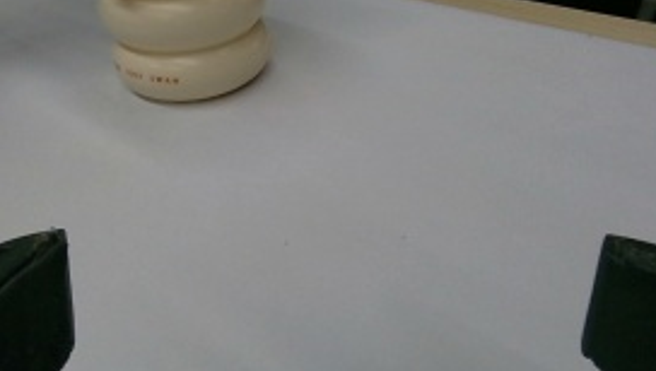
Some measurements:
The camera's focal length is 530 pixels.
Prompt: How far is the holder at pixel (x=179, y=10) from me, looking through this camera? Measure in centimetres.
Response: Approx. 28.1 cm.

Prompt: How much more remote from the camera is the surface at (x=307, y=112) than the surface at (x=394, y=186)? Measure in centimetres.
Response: Approx. 5.4 cm.

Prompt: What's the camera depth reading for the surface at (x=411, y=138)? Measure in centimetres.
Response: Approx. 28.9 cm.

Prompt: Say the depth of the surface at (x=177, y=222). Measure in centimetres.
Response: Approx. 23.9 cm.

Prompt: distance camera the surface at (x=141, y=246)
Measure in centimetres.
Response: Approx. 22.7 cm.

